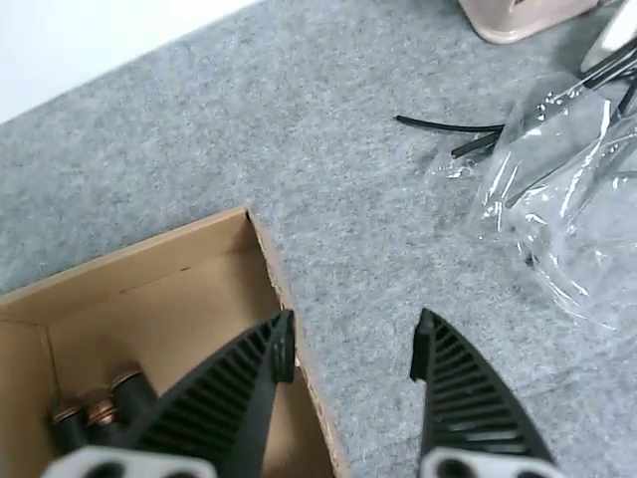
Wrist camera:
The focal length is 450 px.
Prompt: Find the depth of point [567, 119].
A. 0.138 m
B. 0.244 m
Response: B. 0.244 m

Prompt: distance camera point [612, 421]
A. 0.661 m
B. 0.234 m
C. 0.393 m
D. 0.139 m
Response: B. 0.234 m

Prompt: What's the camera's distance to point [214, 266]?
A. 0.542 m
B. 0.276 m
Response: B. 0.276 m

